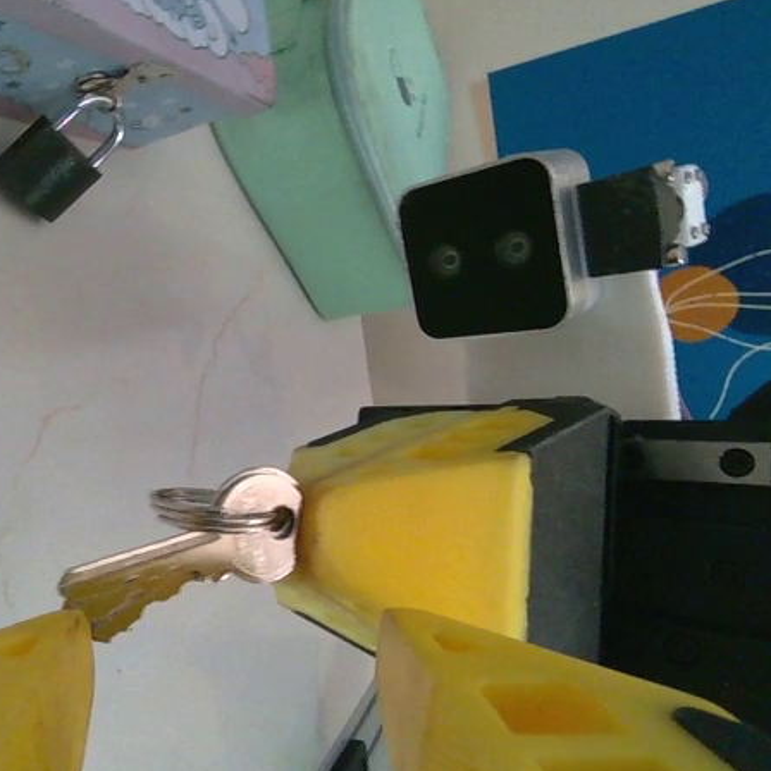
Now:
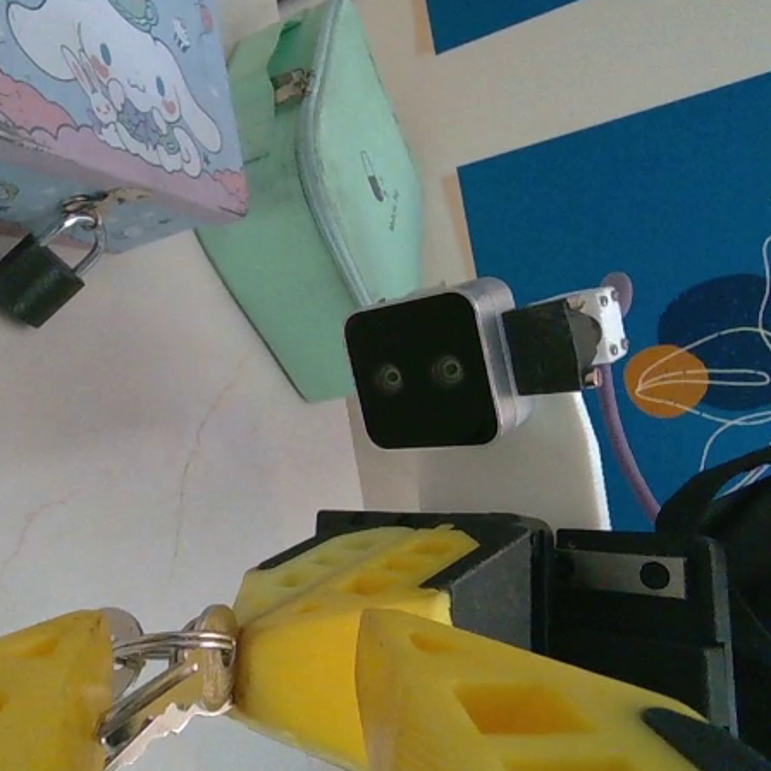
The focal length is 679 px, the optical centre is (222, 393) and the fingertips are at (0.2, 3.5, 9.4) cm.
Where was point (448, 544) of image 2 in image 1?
[517, 421]
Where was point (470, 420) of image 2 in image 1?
[535, 303]
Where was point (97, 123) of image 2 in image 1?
out of view
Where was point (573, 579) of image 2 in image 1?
[642, 469]
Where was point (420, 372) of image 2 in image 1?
[482, 252]
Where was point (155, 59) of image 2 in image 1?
out of view
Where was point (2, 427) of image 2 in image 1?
[15, 326]
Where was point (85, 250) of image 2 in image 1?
[99, 141]
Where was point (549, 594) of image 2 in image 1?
[617, 484]
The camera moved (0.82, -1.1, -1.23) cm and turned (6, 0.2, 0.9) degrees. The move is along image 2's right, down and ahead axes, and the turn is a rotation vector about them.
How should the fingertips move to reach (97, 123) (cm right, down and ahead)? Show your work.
In image 1: out of view, so can't triangulate
Depth by eye ≈ 22.6 cm
Right of the camera = (x − centre x) × depth / focal length = (97 − 222) × 22.6 / 679 = -4.2 cm
Down from the camera = (y − centre y) × depth / focal length = (123 − 393) × 22.6 / 679 = -9.0 cm
Offset = (right, down, depth) − fingertips = (-4.2, -9.0, 22.6) − (0.2, 3.5, 9.4) = (-4.4, -12.5, 13.2) cm
If I closed now, would that point be between the fingertips? no
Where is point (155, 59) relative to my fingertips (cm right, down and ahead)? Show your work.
In image 1: out of view, so can't triangulate
Depth by eye ≈ 26.9 cm
Right of the camera = (x − centre x) × depth / focal length = (155 − 222) × 26.9 / 679 = -2.7 cm
Down from the camera = (y − centre y) × depth / focal length = (59 − 393) × 26.9 / 679 = -13.2 cm
Offset = (right, down, depth) − fingertips = (-2.7, -13.2, 26.9) − (0.2, 3.5, 9.4) = (-2.9, -16.7, 17.5) cm
If I closed now, would that point be between the fingertips? no
